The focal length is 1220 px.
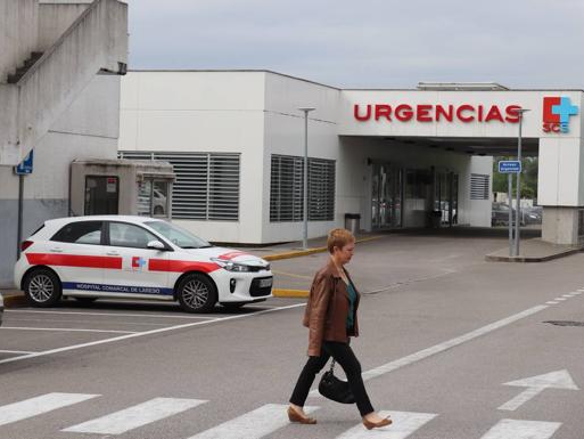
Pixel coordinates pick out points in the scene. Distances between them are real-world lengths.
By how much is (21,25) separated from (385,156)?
30.2 m

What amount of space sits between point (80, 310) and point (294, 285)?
6919 mm

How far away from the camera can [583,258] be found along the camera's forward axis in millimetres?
39974

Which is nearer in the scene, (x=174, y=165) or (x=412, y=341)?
(x=412, y=341)

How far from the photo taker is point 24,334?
52.2 ft

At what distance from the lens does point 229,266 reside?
19.3 metres

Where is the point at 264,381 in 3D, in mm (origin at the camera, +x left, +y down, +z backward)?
(260, 1540, -11642)

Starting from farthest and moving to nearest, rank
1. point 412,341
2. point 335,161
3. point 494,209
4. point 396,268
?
point 494,209
point 335,161
point 396,268
point 412,341

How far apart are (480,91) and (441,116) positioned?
1731 mm

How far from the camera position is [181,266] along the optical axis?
63.6 feet

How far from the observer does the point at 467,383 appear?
11.6 metres

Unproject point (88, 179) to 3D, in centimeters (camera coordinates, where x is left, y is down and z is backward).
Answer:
(420, -82, -2521)

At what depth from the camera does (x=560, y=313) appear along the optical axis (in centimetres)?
2035

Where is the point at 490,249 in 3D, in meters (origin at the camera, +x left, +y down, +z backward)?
(-6.75, 1.01, -41.58)

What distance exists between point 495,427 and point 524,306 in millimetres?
12695

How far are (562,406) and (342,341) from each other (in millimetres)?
2289

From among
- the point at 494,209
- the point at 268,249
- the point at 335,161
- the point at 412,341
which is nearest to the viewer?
the point at 412,341

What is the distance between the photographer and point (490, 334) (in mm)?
16562

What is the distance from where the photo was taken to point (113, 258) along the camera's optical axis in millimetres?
19565

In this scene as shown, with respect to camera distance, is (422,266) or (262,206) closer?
(422,266)

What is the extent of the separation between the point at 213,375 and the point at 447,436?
144 inches

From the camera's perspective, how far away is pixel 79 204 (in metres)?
25.0

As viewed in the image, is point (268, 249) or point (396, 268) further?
point (268, 249)
